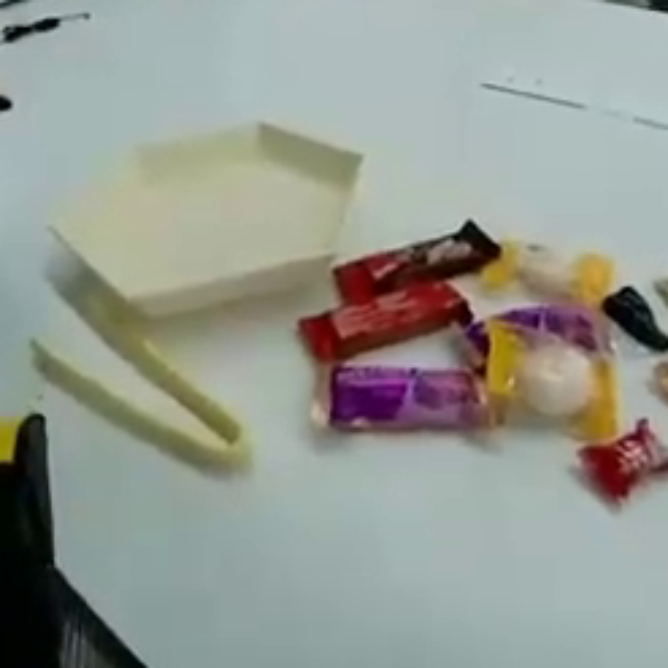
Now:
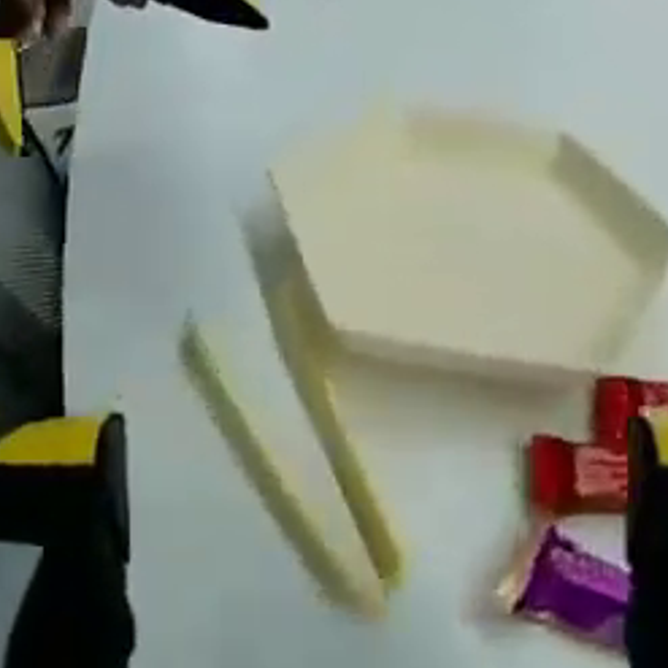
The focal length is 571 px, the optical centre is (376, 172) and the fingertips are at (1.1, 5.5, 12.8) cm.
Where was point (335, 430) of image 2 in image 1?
[161, 368]
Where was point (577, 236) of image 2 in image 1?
[289, 187]
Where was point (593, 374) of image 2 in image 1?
[326, 264]
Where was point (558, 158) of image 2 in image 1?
[260, 140]
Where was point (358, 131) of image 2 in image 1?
[105, 173]
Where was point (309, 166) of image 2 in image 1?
[79, 213]
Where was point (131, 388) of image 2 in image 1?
[13, 401]
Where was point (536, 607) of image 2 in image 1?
[347, 417]
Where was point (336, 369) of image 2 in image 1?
[148, 330]
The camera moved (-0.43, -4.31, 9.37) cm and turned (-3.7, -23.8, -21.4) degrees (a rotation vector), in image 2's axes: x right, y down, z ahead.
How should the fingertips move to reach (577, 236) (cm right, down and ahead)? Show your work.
Match in image 1: (289, 187)
Lens distortion: small
With the camera's turn undone = (289, 187) rotated by (3.7, 23.8, 21.4) degrees = (532, 162)
Disparity in y = 162 - 236 = -74 px
Pixels from centre = 162 - 172 = -10 px
Depth = (focal length · move down - pixels from centre · move ahead) / disparity = (571 · (-4.31) - (-10) · 9.37) / (-74) = (-2461.01 - (-93.7)) / (-74) = -2367.31 / (-74) = 32.0 cm
Right of the camera ≈ 11.8 cm
Down from the camera ≈ 3.8 cm
Offset = (right, down, depth) - fingertips = (11.8, 3.8, 32.0) - (1.1, 5.5, 12.8) = (10.7, -1.7, 19.2) cm
Between the fingers? no
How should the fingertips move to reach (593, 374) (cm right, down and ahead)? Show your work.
Match in image 1: (326, 264)
Lens distortion: too large to triangulate
Estimated depth ≈ 20.1 cm
Right of the camera ≈ 8.5 cm
Down from the camera ≈ 7.9 cm
Offset = (right, down, depth) - fingertips = (8.5, 7.9, 20.1) - (1.1, 5.5, 12.8) = (7.4, 2.4, 7.3) cm
Between the fingers? no
